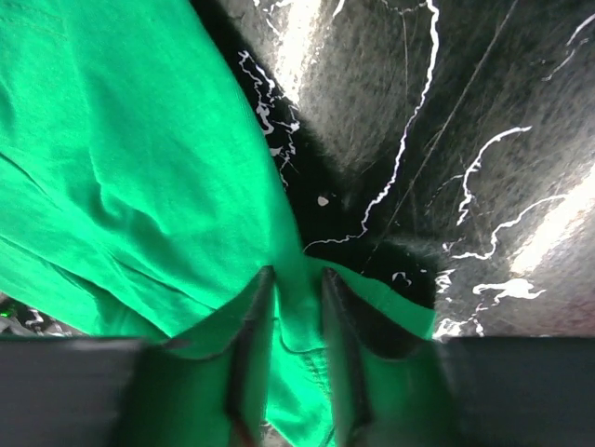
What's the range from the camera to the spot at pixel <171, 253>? Looks like 0.169 m.
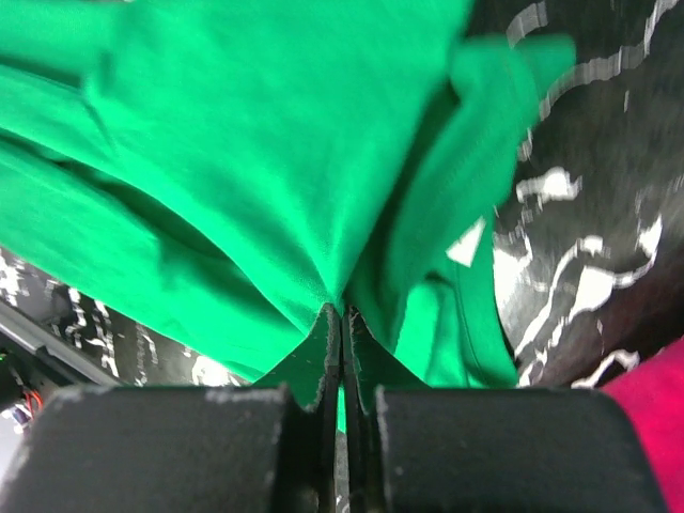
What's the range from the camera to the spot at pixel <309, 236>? Looks like 0.194 m.
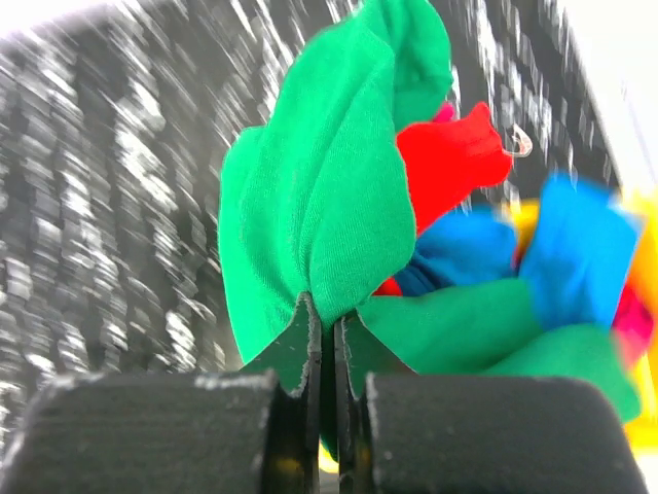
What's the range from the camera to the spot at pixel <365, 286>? Looks like 0.132 m.
